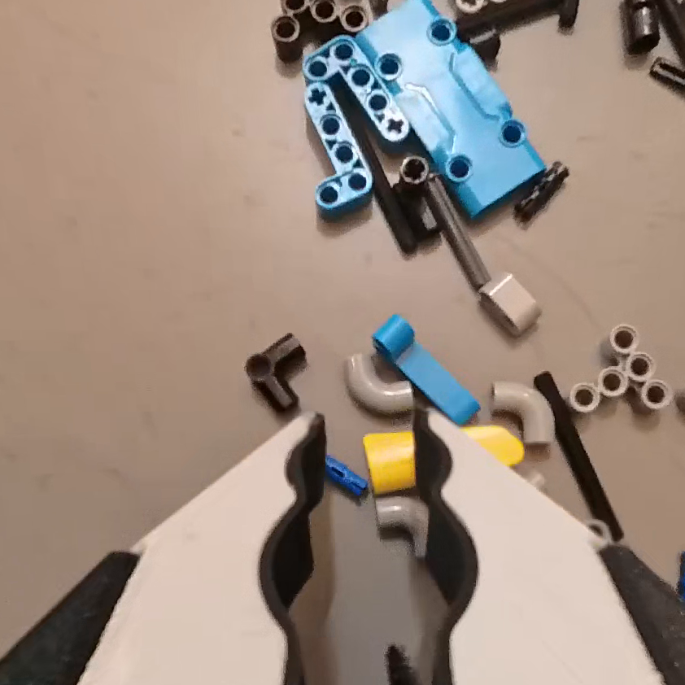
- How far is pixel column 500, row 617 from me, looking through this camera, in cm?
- 7.6 cm
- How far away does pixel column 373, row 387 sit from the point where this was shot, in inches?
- 6.5 in
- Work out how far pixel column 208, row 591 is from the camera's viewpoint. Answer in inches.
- 3.2 in
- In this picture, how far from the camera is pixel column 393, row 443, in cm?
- 16.2 cm
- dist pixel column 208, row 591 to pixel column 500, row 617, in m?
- 0.038 m
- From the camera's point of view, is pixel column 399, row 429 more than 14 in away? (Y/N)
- N
